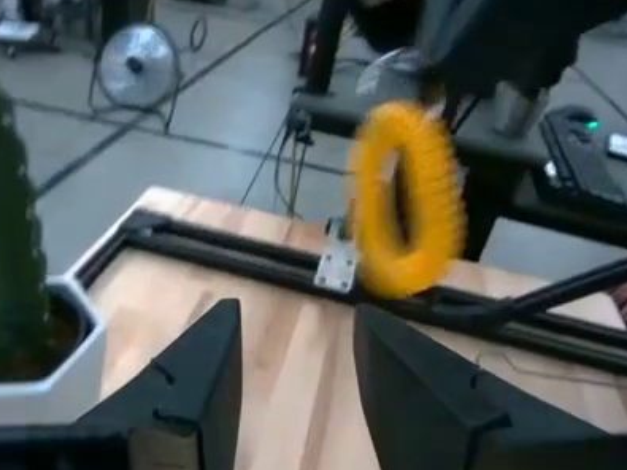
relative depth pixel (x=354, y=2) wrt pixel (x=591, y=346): -47 centimeters
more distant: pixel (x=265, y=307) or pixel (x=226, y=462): pixel (x=265, y=307)
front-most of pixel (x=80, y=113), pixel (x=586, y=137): pixel (x=586, y=137)
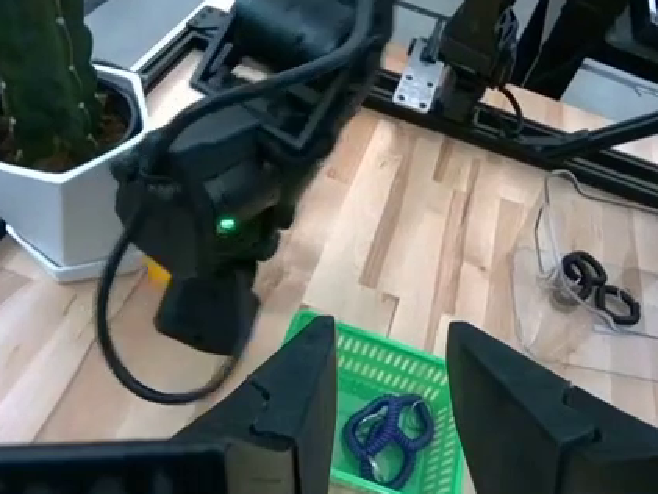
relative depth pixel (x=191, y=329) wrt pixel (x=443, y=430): -8 centimeters
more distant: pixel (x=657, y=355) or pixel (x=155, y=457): pixel (x=657, y=355)
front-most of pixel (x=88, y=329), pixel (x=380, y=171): pixel (x=88, y=329)
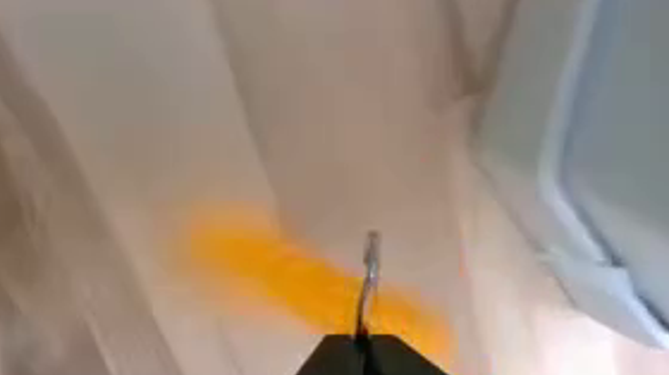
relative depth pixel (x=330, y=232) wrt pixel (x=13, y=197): 4 centimeters
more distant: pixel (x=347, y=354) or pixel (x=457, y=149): pixel (x=457, y=149)
